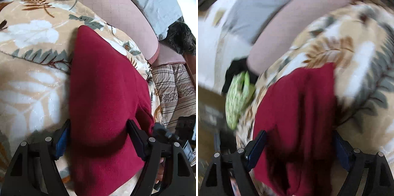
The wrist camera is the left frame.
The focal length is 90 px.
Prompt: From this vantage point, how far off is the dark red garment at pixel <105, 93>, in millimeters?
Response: About 103 mm.

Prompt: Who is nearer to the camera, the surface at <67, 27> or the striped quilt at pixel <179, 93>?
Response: The surface at <67, 27>.

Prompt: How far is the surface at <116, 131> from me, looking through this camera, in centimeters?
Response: About 9.5 cm.

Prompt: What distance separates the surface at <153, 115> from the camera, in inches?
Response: About 15.1 in.

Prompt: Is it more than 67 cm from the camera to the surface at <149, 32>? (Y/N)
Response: N.

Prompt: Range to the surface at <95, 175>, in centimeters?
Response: About 7.7 cm.

